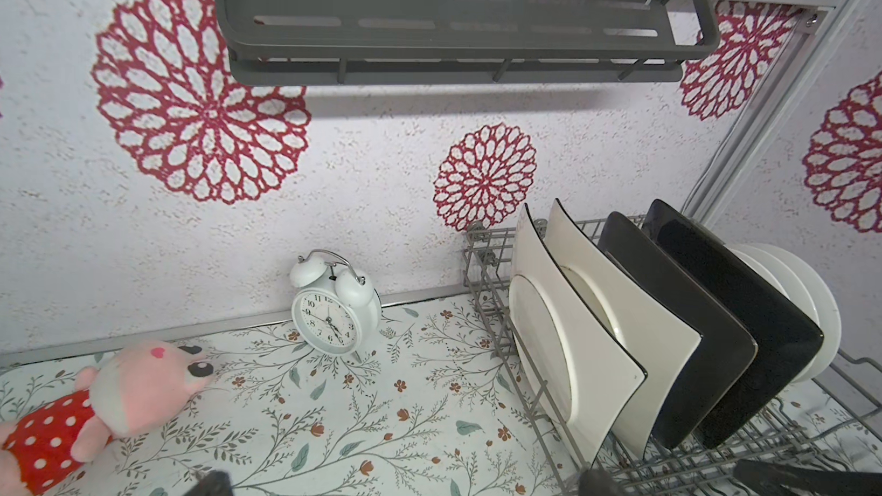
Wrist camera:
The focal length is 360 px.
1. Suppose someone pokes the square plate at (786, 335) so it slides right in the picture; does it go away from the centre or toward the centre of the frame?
away from the centre
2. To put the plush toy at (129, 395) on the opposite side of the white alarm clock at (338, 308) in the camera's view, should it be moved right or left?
right
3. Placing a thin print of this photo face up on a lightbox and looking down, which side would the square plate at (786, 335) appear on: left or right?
right
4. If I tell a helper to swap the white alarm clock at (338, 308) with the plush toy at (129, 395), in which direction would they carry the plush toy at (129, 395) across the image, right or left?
right
